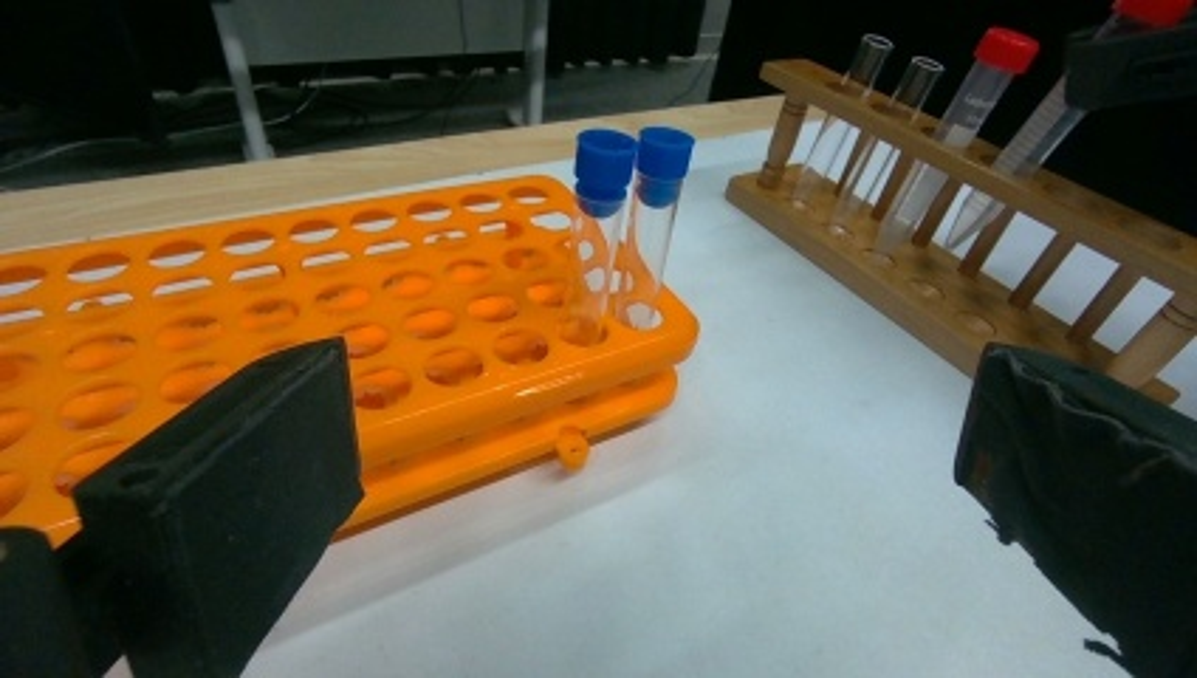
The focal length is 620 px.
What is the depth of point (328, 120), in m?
1.784
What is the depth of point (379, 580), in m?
0.184
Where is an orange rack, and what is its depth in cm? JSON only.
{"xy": [430, 275], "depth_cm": 22.0}
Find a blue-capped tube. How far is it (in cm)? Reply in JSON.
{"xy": [667, 145], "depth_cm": 17.2}
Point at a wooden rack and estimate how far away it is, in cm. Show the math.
Position in the image: (930, 286)
Edge pixels: (765, 160), (1178, 350)
Apparent size = √((1178 − 765)² + (350 − 160)²) = 455 px
Real size ≈ 21.4 cm
Depth = focal length × real size ÷ apparent size = 620 × 21.4 ÷ 455 = 29.2 cm
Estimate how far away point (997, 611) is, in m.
0.201
